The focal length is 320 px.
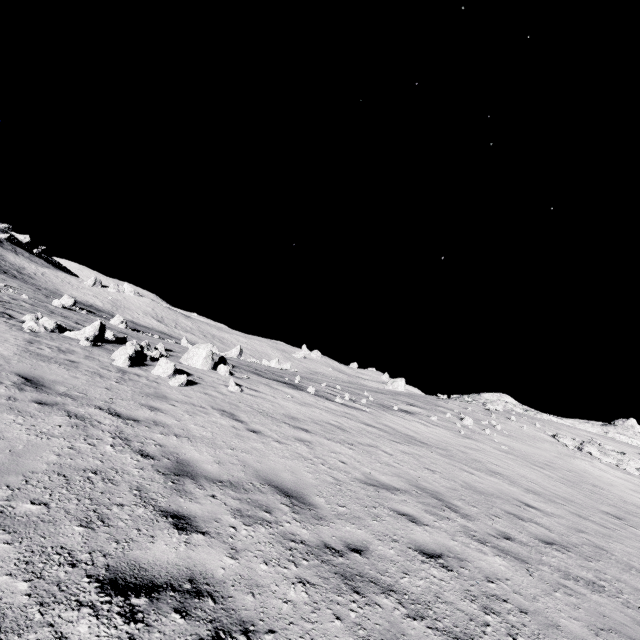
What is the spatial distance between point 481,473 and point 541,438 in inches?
633

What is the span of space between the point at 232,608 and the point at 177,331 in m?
70.6

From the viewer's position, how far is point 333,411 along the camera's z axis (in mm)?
13625

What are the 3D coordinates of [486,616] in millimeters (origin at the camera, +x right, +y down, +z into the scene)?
(2007, 3574, 3857)

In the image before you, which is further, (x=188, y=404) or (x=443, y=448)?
(x=443, y=448)

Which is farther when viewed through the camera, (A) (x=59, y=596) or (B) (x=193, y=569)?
(B) (x=193, y=569)

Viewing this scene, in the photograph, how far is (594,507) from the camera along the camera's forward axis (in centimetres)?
1208

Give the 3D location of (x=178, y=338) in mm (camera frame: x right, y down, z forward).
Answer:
(-24845, 3248, 56188)

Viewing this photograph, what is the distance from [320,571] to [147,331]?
147ft

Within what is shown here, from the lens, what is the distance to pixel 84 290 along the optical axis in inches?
2699

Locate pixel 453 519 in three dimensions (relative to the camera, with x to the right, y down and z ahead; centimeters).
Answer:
(271, 406, 651)

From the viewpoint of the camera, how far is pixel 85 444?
4777mm

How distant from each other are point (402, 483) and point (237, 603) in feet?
18.4

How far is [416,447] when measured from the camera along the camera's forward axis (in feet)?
38.7

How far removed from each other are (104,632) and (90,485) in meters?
2.02

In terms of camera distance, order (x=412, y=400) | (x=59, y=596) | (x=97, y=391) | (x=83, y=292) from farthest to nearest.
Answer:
1. (x=83, y=292)
2. (x=412, y=400)
3. (x=97, y=391)
4. (x=59, y=596)

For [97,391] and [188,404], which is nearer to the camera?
[97,391]

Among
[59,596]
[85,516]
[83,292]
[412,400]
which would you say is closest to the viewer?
[59,596]

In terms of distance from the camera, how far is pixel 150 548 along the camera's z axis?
10.5ft

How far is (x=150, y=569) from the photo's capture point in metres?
2.94

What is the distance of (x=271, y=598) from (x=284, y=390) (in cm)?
1189

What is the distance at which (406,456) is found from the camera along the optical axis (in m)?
10.2

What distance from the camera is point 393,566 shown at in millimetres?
4238
